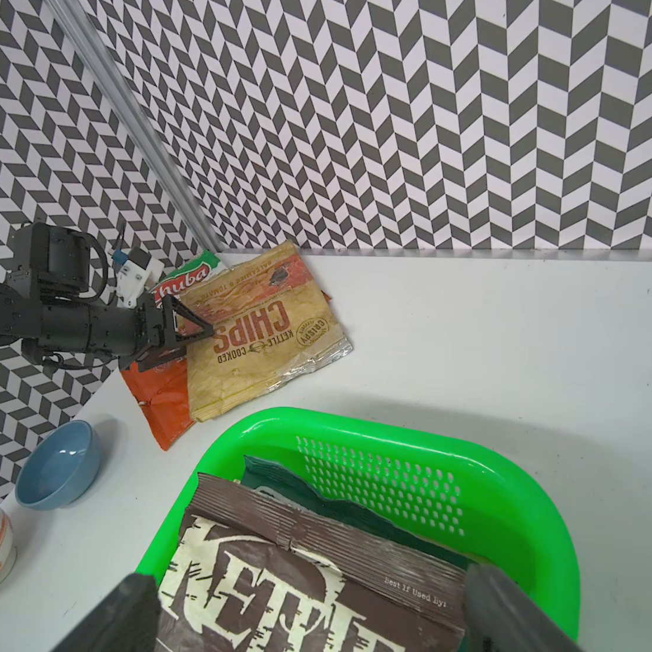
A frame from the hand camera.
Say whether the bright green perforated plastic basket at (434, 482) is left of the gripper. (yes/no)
no
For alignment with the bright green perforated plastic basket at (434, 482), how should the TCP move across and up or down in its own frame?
right 103mm, down 108mm
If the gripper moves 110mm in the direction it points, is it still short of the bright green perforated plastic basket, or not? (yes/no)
yes
